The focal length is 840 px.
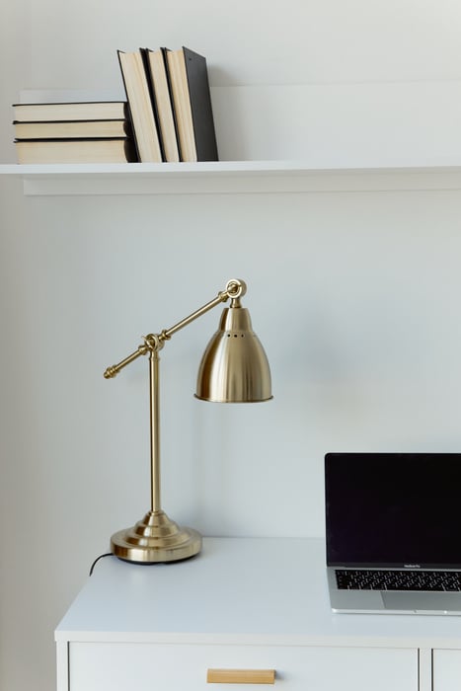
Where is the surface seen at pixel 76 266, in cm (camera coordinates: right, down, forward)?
(-32, -17, 178)

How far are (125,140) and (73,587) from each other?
953 millimetres

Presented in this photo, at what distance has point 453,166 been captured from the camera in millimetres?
1520

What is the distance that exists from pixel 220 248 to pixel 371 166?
381 mm

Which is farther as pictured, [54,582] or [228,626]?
[54,582]

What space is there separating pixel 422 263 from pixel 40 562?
1.03m

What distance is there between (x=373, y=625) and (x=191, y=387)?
65 centimetres

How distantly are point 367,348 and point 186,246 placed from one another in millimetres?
434

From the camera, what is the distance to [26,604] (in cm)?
183

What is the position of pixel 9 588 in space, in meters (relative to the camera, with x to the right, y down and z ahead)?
(-0.48, 0.53, 1.83)

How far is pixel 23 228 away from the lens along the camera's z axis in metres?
1.78

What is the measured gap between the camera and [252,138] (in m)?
1.72

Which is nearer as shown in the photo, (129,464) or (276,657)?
(276,657)

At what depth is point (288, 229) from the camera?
1735mm

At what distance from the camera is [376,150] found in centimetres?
170

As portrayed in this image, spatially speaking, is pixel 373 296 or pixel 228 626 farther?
pixel 373 296

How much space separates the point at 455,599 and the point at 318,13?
1154mm

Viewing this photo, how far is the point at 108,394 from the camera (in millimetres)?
1793

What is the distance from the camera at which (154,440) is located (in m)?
1.65

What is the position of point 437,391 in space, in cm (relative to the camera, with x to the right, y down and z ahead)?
(43, 9, 174)

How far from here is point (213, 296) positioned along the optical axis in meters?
1.76
